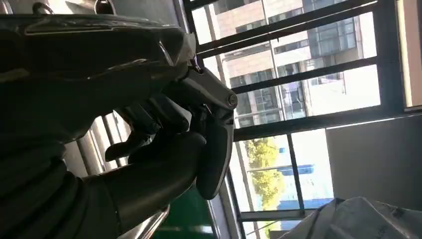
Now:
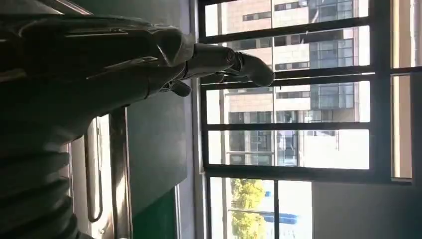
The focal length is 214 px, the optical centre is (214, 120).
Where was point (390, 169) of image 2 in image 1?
[402, 100]
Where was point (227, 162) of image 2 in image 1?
[237, 126]
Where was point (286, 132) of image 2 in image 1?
[290, 86]
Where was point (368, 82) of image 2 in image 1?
[370, 13]
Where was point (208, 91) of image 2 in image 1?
[204, 60]
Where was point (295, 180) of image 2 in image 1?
[308, 130]
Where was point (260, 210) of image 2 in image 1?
[276, 166]
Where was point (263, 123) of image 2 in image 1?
[265, 80]
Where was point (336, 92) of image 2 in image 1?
[336, 34]
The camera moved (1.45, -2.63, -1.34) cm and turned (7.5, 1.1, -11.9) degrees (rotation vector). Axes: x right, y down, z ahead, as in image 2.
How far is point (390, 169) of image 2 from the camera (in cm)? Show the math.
Match in image 1: (402, 100)
Lens distortion: small
Without the rotation = (402, 100) rotated by (-7.5, -1.1, 11.9) degrees = (394, 166)
Disparity in x = 394 - 390 = 4 px, too small to triangulate
Depth by eye: about 157.8 cm
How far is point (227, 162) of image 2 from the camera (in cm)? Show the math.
Match in image 1: (237, 126)
Lens distortion: small
Without the rotation = (237, 126) rotated by (-7.5, -1.1, 11.9) degrees = (228, 158)
Disparity in y = 158 - 162 = -4 px, too small to triangulate
Depth by eye: about 208.3 cm
